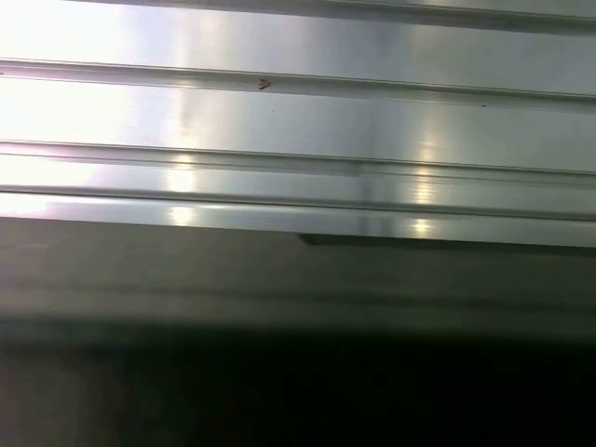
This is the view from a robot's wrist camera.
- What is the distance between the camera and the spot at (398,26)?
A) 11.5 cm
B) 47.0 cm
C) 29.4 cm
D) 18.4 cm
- D)
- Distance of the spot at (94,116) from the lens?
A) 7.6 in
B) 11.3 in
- A)
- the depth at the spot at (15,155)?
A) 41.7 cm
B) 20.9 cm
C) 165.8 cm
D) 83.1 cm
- B)
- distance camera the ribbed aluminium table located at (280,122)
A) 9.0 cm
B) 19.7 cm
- B)
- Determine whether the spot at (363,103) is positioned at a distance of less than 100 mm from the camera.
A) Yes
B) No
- B)
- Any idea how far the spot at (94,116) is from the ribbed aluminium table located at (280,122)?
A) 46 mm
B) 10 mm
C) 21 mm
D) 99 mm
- D)
